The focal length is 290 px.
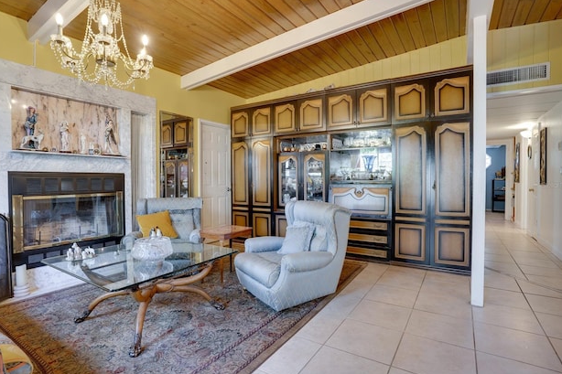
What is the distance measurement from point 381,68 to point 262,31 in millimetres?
2282

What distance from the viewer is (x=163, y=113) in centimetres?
453

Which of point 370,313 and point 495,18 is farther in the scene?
point 495,18

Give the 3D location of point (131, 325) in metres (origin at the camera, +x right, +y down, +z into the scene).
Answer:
(-1.24, 1.15, 2.40)

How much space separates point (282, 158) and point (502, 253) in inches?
151

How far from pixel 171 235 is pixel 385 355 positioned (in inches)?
110

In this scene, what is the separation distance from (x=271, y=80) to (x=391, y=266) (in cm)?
371

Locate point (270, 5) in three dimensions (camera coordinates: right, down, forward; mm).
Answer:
(-110, -1927, 3031)

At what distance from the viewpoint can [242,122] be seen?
17.9ft

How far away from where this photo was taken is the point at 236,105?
5.91 meters

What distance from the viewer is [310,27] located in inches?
134

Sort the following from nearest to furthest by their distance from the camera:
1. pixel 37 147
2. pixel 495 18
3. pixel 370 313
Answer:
1. pixel 370 313
2. pixel 37 147
3. pixel 495 18

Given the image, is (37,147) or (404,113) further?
(404,113)

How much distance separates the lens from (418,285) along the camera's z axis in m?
3.23

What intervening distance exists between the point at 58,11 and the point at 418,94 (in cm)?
410

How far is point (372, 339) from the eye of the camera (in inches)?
84.7

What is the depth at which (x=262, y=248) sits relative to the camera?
3164 millimetres

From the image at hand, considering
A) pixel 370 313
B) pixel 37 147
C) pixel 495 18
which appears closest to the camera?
pixel 370 313

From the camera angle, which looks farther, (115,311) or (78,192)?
(78,192)

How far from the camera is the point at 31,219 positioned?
322 cm

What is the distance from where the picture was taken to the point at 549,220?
4.66m

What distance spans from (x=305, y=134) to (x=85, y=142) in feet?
10.2

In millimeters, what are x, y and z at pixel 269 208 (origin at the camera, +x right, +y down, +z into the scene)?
(-201, 370, 5117)
